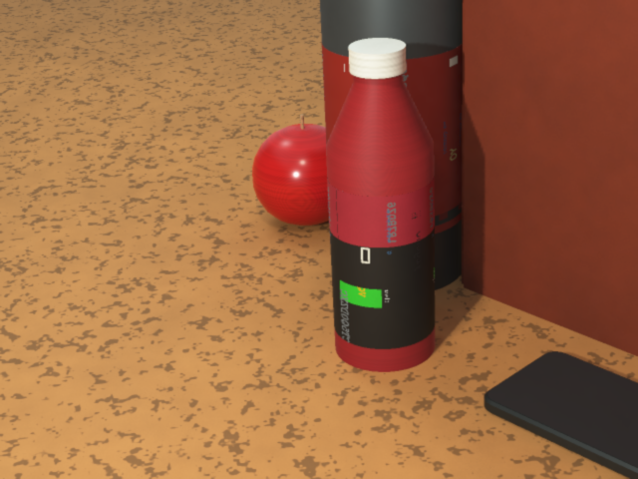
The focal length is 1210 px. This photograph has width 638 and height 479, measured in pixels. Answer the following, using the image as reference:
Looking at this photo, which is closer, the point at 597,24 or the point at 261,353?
the point at 597,24

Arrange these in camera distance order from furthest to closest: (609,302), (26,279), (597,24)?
(26,279) > (609,302) > (597,24)

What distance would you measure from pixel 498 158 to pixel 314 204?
164 mm

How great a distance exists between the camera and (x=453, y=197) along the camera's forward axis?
753 mm

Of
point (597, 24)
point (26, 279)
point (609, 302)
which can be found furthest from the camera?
point (26, 279)

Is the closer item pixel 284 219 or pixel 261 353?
pixel 261 353

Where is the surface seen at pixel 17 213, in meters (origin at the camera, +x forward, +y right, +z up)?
(0.912, -0.228, 0.020)

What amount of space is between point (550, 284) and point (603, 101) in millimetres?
124

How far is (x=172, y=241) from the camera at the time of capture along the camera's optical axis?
33.59 inches

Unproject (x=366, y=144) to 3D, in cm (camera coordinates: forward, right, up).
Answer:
(63.0, 2.5, 5.0)

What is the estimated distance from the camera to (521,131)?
0.693 m

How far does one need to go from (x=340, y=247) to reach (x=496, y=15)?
158 mm

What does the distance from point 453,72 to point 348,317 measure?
162 mm

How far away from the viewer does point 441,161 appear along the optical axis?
73.4cm

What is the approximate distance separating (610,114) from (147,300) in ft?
1.034

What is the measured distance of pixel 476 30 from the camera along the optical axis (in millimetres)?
693

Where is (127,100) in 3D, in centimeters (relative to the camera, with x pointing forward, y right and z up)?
(114.2, -18.2, 13.2)

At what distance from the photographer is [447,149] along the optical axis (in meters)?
0.734

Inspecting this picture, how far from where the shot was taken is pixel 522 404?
24.92 inches

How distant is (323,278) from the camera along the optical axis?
0.791 m

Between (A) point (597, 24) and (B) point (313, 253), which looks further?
(B) point (313, 253)

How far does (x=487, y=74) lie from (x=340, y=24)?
3.56 inches

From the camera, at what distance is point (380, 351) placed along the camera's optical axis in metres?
0.678
